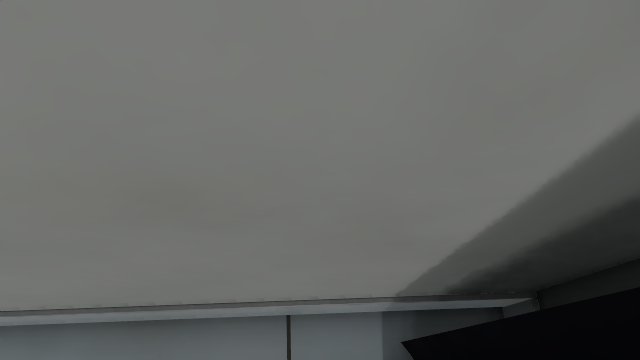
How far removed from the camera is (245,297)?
0.509 meters

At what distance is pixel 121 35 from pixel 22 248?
0.233 meters

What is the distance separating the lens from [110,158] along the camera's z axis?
168mm

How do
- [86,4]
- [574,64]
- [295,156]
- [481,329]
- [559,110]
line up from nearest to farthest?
1. [86,4]
2. [574,64]
3. [559,110]
4. [295,156]
5. [481,329]

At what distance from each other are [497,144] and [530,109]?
25 millimetres

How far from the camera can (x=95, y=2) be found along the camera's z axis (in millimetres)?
97

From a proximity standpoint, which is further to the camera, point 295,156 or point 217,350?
point 217,350

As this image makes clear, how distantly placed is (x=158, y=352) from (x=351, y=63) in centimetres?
59.1

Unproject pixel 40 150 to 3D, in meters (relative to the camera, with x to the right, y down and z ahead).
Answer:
(-0.099, -0.010, 0.160)

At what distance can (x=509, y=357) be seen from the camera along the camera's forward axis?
1.054ft

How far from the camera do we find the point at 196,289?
0.446 metres

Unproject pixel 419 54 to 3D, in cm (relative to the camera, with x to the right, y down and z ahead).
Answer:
(2.6, -3.3, 11.8)

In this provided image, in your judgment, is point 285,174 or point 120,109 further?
point 285,174

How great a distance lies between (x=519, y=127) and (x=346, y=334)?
51.6 cm

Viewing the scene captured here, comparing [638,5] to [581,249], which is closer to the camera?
[638,5]

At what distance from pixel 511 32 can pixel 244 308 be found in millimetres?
490

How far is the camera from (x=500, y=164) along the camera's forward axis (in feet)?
0.616

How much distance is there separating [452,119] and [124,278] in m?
0.326

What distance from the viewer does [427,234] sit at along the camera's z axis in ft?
0.942

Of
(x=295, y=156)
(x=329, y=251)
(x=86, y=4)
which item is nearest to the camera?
(x=86, y=4)

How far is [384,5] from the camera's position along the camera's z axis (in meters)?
0.101

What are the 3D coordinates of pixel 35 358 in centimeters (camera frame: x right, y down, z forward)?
(-37.4, 23.4, 59.3)

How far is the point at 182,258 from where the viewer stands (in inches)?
12.64
